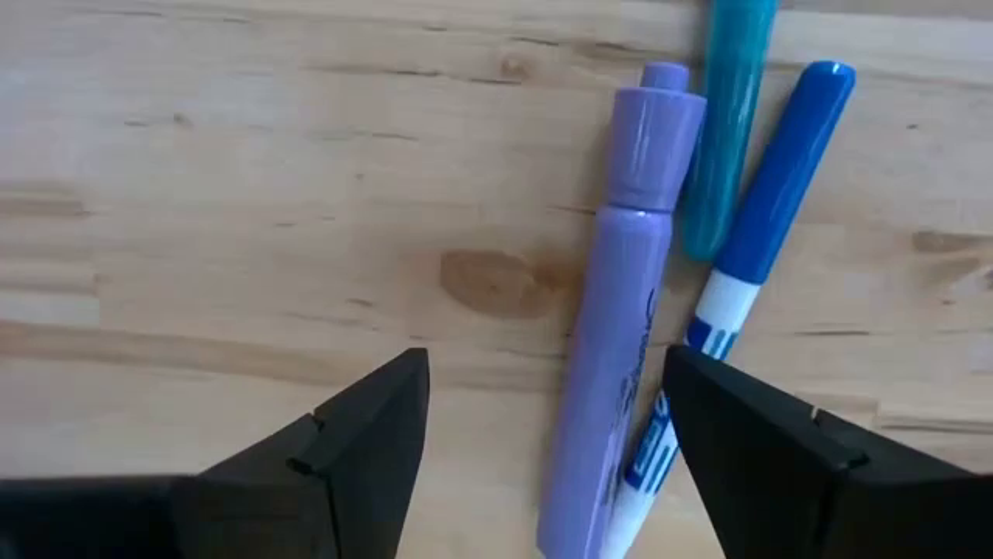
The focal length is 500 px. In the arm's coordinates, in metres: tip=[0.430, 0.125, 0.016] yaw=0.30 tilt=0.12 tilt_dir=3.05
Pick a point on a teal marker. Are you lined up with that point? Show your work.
Teal marker: pixel (726, 107)
Where the gripper would land: (556, 324)
Error right in the picture: about 0.033 m
Error up in the picture: about 0.054 m
Picture right, in the arm's axes = (cos(yaw), sin(yaw)) = (cos(0.30), sin(0.30)) = (0.955, 0.296)
Picture up, in the arm's axes = (-sin(yaw), cos(yaw)) = (-0.296, 0.955)
Move = error right * picture right + error up * picture up = 0.033 * (0.955, 0.296) + 0.054 * (-0.296, 0.955) = (0.016, 0.061) m
Target = tip + move = (0.430, 0.125) + (0.016, 0.061) = (0.446, 0.186) m
Length of the move = sqrt(0.016^2 + 0.061^2) = 0.063 m
Lined up (within 0.02 m)? 0.063 >= 0.02, so no
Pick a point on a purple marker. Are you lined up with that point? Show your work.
Purple marker: pixel (612, 295)
Where the gripper would land: (556, 324)
Error right in the picture: about 0.011 m
Error up in the picture: about 0.013 m
Picture right, in the arm's axes = (cos(yaw), sin(yaw)) = (cos(0.30), sin(0.30)) = (0.955, 0.296)
Picture up, in the arm's axes = (-sin(yaw), cos(yaw)) = (-0.296, 0.955)
Move = error right * picture right + error up * picture up = 0.011 * (0.955, 0.296) + 0.013 * (-0.296, 0.955) = (0.007, 0.016) m
Target = tip + move = (0.430, 0.125) + (0.007, 0.016) = (0.437, 0.141) m
Length of the move = sqrt(0.007^2 + 0.016^2) = 0.017 m
Lined up (within 0.02 m)? 0.017 < 0.02, so yes
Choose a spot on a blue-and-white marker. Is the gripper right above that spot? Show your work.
Blue-and-white marker: pixel (762, 218)
Where the gripper would land: (556, 324)
Error right in the picture: about 0.044 m
Error up in the picture: about 0.030 m
Picture right, in the arm's axes = (cos(yaw), sin(yaw)) = (cos(0.30), sin(0.30)) = (0.955, 0.296)
Picture up, in the arm's axes = (-sin(yaw), cos(yaw)) = (-0.296, 0.955)
Move = error right * picture right + error up * picture up = 0.044 * (0.955, 0.296) + 0.030 * (-0.296, 0.955) = (0.033, 0.042) m
Target = tip + move = (0.430, 0.125) + (0.033, 0.042) = (0.463, 0.167) m
Length of the move = sqrt(0.033^2 + 0.042^2) = 0.053 m
Lined up (within 0.02 m)? 0.053 >= 0.02, so no
